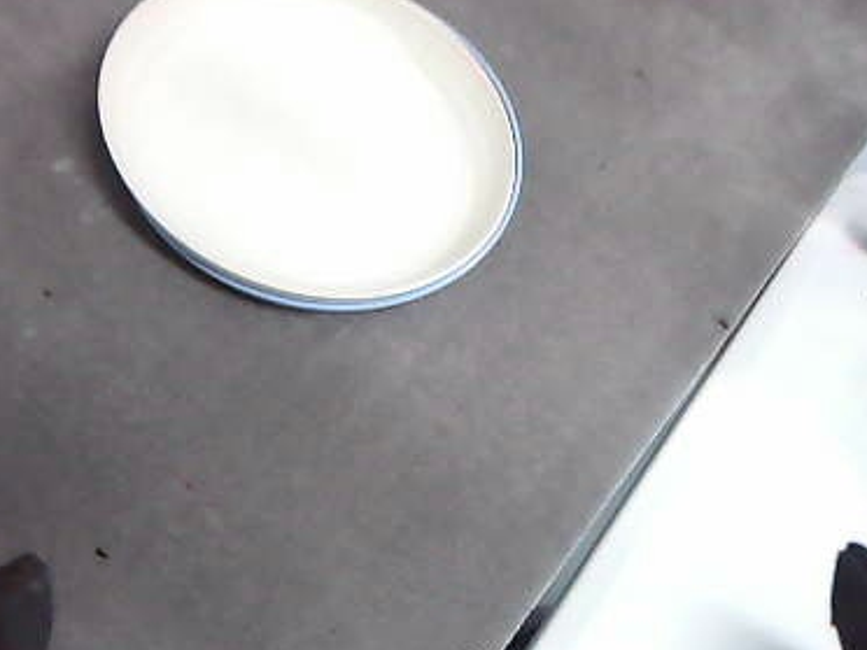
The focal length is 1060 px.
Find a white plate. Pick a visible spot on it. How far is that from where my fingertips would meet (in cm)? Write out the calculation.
Where the fingertips would meet: at (454, 579), depth ≈ 12.3 cm
White plate: at (308, 129), depth ≈ 54.0 cm
Ahead = object depth - fingertip depth = 54.0 - 12.3 = 41.7 cm
Right of the fingertips ≈ -7.1 cm
Down from the fingertips ≈ -13.0 cm
Straight-line distance = sqrt(ahead^2 + right^2 + down^2) = sqrt(41.7^2 + (-7.1)^2 + (-13.0)^2) = 44.3 cm
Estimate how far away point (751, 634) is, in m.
0.48
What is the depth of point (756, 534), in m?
0.50
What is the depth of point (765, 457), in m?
0.52
